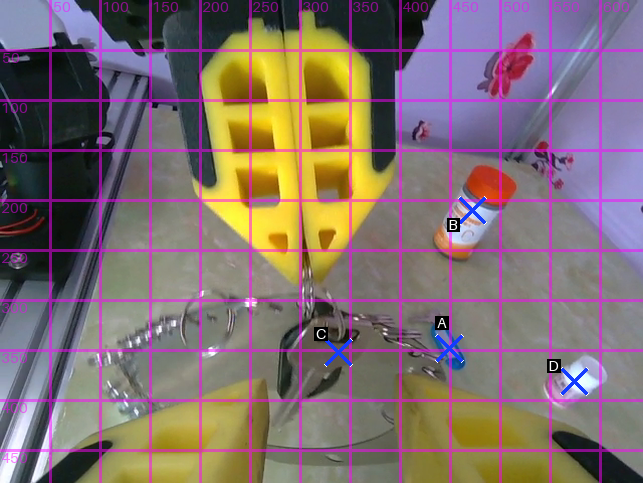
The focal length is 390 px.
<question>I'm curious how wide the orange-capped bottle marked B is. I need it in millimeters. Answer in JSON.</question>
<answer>{"answer_mm": 47}</answer>
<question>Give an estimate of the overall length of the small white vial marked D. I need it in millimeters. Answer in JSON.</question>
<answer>{"answer_mm": 56}</answer>
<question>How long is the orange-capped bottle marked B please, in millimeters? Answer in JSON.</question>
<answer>{"answer_mm": 115}</answer>
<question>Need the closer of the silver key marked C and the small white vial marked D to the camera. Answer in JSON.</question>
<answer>{"answer": "silver key"}</answer>
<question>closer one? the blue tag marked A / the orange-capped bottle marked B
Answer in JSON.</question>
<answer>{"answer": "blue tag"}</answer>
